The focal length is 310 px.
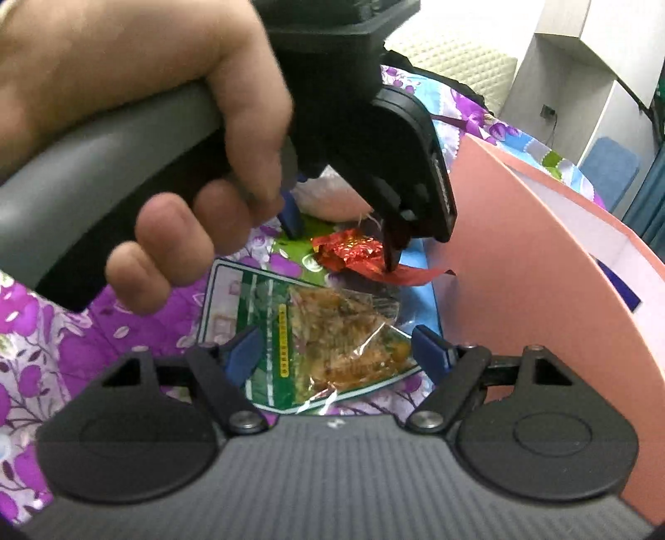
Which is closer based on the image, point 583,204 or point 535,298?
point 535,298

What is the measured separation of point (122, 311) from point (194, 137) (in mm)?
121

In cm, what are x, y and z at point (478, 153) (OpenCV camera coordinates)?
(11.5, -8.5, 22.2)

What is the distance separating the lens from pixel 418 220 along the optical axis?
16.7 centimetres

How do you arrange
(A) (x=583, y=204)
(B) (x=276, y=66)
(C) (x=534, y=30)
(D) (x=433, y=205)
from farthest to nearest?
1. (C) (x=534, y=30)
2. (A) (x=583, y=204)
3. (D) (x=433, y=205)
4. (B) (x=276, y=66)

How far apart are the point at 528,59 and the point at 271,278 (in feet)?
7.041

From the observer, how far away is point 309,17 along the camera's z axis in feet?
0.246

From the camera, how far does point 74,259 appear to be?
0.054m

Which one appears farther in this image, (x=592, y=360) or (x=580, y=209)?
(x=580, y=209)

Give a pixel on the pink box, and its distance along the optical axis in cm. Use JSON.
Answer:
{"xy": [540, 299], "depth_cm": 11.9}

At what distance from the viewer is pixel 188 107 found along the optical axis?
6.8 cm

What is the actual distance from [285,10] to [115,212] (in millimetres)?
79

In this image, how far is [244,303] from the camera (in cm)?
17.9

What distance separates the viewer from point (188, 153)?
0.075 m

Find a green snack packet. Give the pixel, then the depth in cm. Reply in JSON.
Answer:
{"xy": [315, 332], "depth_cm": 17.4}

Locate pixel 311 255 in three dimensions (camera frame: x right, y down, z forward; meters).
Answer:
(-0.020, -0.001, 0.236)

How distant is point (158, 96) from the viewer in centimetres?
6.0

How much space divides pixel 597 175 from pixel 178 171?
1.915 meters

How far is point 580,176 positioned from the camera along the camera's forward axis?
0.580 meters
